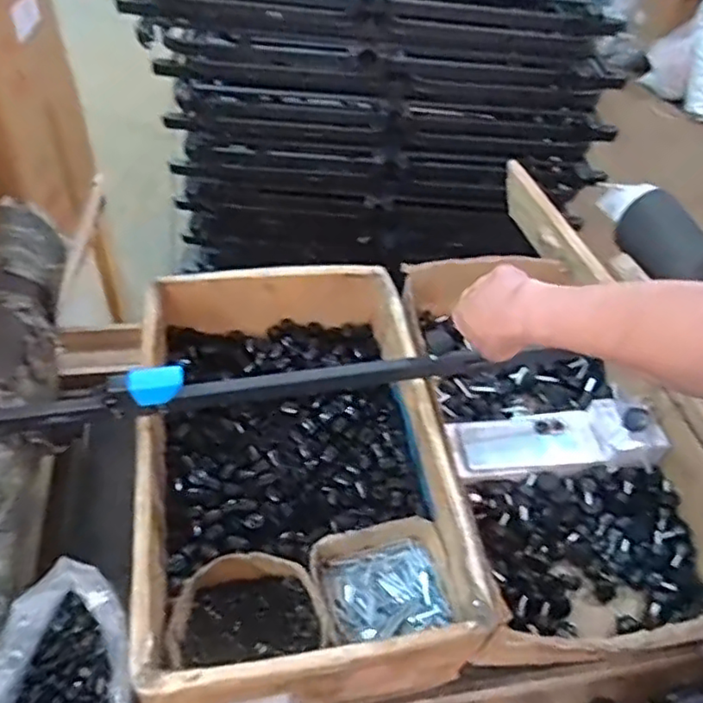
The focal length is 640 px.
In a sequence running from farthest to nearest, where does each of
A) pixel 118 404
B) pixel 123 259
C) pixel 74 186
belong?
pixel 123 259, pixel 74 186, pixel 118 404

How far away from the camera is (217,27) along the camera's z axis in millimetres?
1404

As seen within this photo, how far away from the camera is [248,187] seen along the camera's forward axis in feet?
5.452

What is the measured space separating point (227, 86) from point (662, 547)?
1.306 m

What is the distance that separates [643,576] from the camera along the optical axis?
2.720 ft

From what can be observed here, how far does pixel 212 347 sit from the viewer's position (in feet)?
3.219

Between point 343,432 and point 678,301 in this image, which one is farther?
point 343,432

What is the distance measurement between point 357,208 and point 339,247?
5.74 inches

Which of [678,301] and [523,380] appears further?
[523,380]

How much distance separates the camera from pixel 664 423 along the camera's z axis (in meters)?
0.882

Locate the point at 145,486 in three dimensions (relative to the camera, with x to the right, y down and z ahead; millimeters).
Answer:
(-221, 144, 706)

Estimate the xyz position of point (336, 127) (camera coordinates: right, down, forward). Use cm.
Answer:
(-3.6, -55.5, 155.8)

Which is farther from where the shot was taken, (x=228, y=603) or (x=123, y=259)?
(x=123, y=259)

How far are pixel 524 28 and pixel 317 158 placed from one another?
57.2 centimetres

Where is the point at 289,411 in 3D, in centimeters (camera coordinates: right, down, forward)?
(-8.8, 8.5, 92.6)

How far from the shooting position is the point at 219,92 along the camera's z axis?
4.949 feet

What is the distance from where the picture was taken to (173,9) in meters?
1.372

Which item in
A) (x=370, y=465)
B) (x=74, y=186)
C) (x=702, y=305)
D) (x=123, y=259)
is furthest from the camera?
(x=123, y=259)

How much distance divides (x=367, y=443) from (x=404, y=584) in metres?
0.189

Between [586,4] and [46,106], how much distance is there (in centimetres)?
109.3

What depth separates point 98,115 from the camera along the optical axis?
2.192m

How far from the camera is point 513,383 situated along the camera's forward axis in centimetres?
102.9

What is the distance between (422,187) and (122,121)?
46.71 inches
